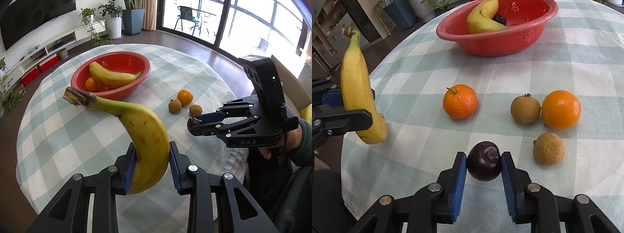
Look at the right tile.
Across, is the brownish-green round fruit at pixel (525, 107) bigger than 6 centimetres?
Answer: No.
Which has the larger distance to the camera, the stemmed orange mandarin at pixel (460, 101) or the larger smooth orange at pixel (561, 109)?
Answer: The stemmed orange mandarin.
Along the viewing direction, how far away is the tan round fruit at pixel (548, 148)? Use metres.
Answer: About 0.117 metres.
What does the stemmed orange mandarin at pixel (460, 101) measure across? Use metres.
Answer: About 0.038 metres.
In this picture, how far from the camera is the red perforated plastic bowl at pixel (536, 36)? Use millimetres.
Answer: About 204 millimetres.
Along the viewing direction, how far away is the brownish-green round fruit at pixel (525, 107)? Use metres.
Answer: About 0.145 metres.
